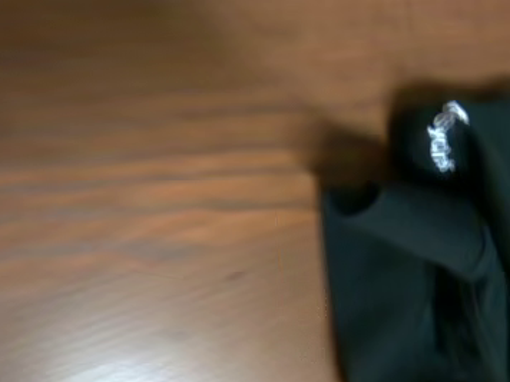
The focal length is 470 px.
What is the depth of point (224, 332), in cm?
23.0
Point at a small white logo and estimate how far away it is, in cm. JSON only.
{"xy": [451, 113], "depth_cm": 23.8}
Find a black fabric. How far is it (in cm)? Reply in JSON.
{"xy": [483, 288], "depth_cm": 26.2}
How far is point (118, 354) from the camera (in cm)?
21.0
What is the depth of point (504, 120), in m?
0.260
